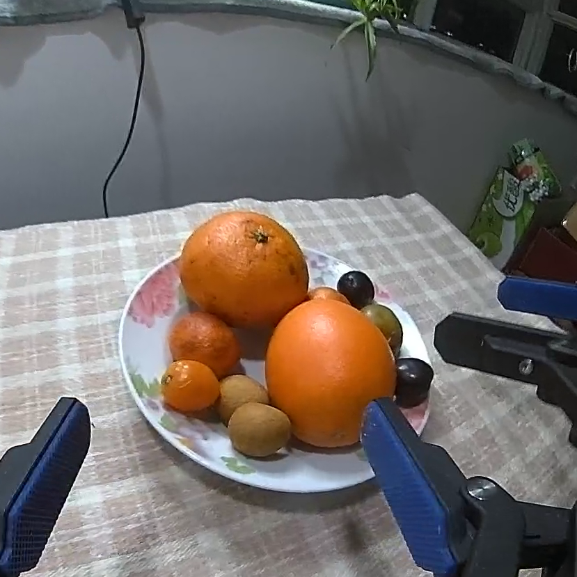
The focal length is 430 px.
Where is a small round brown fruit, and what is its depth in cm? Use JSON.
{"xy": [259, 431], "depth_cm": 17.5}
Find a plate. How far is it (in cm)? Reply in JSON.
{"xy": [305, 469], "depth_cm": 18.0}
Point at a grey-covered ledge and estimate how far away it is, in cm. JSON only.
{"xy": [19, 4], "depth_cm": 31.2}
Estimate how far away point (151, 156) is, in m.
0.49
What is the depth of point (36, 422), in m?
0.20
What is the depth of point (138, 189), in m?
0.52
